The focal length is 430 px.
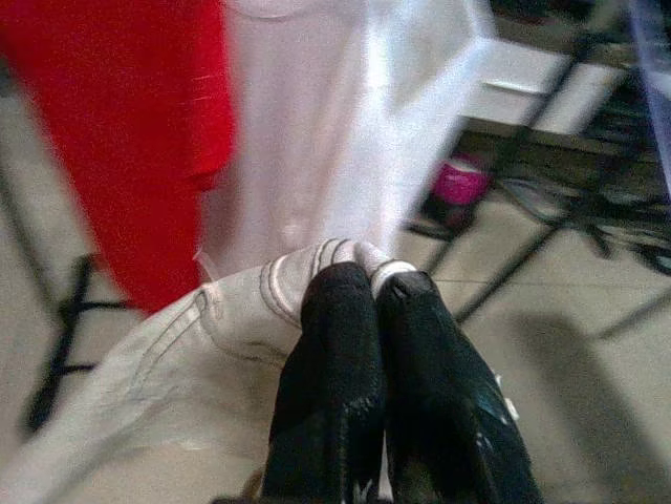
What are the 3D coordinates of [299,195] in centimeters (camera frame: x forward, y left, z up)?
(42.3, 3.7, 5.7)

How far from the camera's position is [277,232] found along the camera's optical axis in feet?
1.557

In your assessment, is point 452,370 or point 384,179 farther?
point 384,179

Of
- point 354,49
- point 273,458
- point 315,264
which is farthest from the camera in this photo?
point 354,49

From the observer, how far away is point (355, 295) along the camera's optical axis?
0.247ft

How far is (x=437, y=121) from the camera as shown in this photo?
35.6 centimetres

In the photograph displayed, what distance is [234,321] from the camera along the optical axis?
0.376 ft

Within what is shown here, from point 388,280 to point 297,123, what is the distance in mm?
341

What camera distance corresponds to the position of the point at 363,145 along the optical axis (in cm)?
36.4

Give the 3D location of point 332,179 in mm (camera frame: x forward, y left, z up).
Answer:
(381, 3, 67)

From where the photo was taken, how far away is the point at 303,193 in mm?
418

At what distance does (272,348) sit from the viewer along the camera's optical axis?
0.113 meters

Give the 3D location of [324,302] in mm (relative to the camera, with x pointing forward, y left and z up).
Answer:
(75, 2, -9)

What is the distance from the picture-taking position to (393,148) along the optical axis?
0.373 meters

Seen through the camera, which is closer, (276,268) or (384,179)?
(276,268)

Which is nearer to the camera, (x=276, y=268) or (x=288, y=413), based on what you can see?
(x=288, y=413)

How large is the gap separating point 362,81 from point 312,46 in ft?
0.183

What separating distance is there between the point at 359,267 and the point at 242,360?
0.051 metres

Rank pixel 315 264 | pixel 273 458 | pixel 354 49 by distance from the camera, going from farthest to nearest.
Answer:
pixel 354 49 → pixel 315 264 → pixel 273 458

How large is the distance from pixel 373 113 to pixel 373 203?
0.083 meters

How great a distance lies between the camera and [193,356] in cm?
12.3

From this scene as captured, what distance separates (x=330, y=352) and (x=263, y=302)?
49 millimetres

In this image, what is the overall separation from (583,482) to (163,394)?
1057mm
